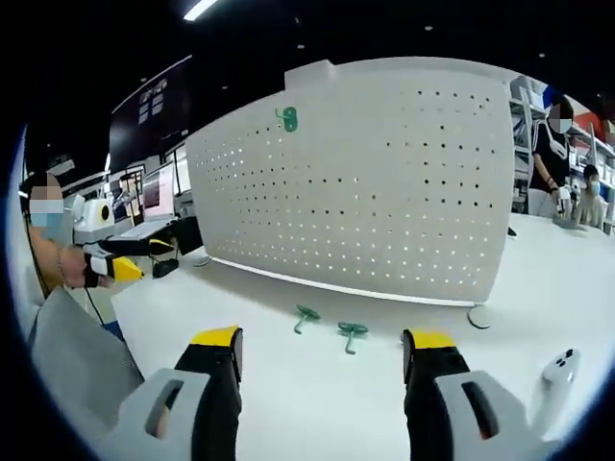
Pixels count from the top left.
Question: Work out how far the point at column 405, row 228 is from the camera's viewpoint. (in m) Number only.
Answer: 0.284

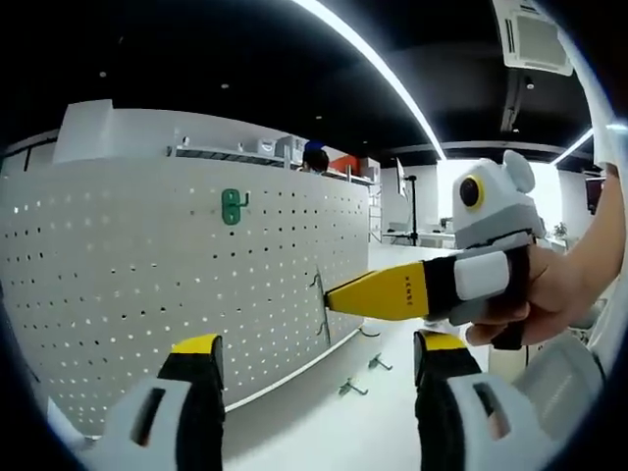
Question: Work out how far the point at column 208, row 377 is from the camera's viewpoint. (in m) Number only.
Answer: 0.061

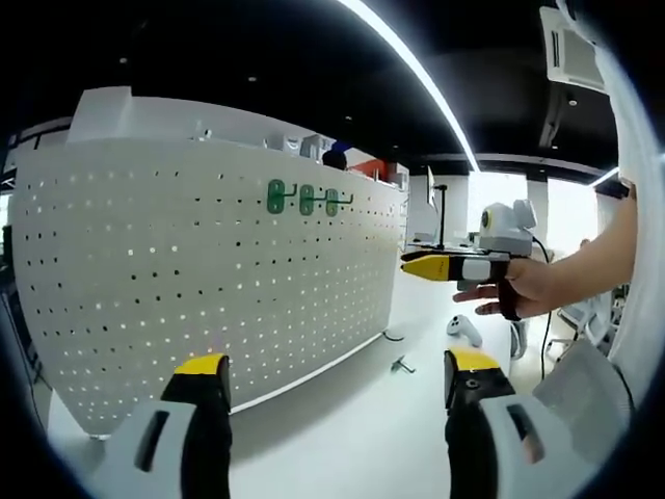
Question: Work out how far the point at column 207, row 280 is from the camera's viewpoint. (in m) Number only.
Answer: 0.217

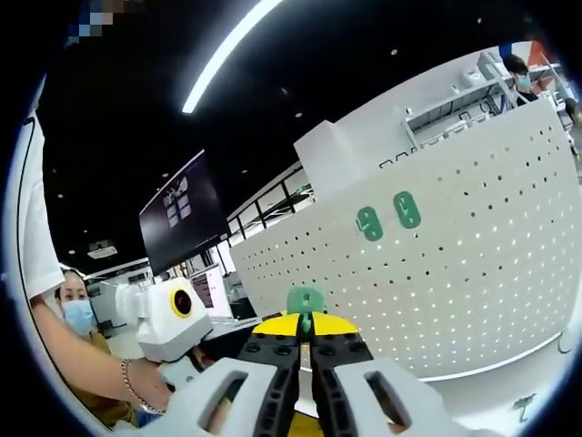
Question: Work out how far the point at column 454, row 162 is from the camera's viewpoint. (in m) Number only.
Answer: 0.157

